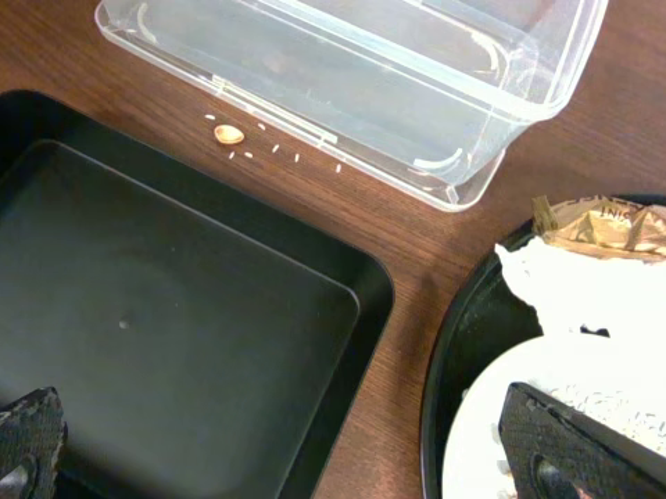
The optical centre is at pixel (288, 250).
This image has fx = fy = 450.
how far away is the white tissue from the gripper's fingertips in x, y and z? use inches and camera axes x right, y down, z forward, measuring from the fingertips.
7.4, -0.3, 7.0
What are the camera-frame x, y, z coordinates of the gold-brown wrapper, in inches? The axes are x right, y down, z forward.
7.4, -0.5, 10.4
